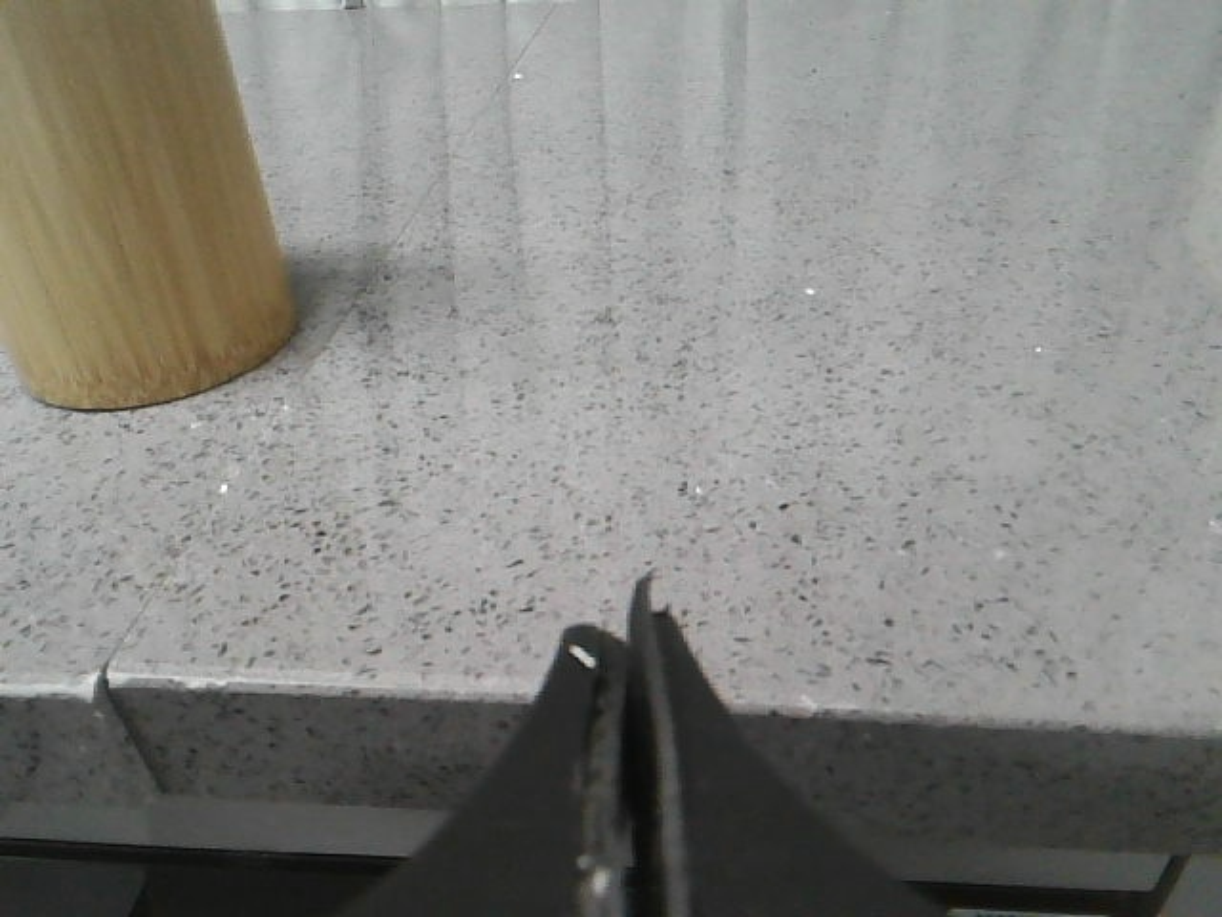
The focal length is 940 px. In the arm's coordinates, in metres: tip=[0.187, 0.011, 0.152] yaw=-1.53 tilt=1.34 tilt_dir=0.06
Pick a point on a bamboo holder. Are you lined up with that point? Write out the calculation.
Bamboo holder: pixel (123, 190)
Where the gripper would land if lowered vertically: (653, 903)
Gap right in the image: about -0.121 m
Gap up in the image: about 0.148 m
Image right, in the arm's axes = (cos(yaw), sin(yaw)) = (cos(-1.53), sin(-1.53)) = (0.041, -0.999)
Image up, in the arm's axes = (-sin(yaw), cos(yaw)) = (0.999, 0.041)
Move = gap right * image right + gap up * image up = -0.121 * (0.041, -0.999) + 0.148 * (0.999, 0.041) = (0.143, 0.127) m
Goal = tip + move = (0.187, 0.011) + (0.143, 0.127) = (0.330, 0.138) m
Distance to move = sqrt(0.143^2 + 0.127^2) = 0.191 m
Lined up (within 0.02 m)? 0.191 >= 0.02, so no
